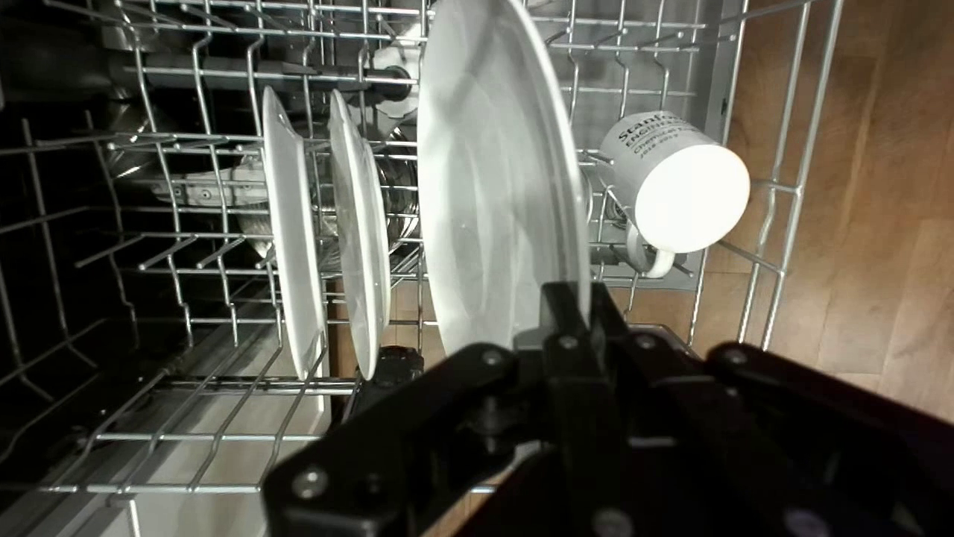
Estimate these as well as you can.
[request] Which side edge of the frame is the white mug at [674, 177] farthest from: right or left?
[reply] left
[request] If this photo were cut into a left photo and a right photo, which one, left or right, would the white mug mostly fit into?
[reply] right
